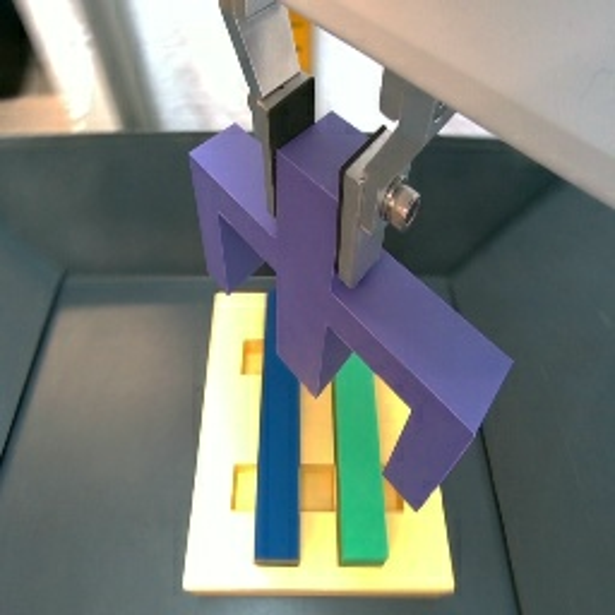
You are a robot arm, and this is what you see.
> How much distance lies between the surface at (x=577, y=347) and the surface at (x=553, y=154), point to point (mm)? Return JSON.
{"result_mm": 387}
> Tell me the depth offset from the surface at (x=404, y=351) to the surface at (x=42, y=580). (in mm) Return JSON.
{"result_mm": 220}
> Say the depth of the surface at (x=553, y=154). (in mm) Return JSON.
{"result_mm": 63}
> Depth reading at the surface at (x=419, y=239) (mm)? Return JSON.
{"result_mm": 484}
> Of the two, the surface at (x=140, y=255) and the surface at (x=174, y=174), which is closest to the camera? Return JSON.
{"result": "surface at (x=174, y=174)"}
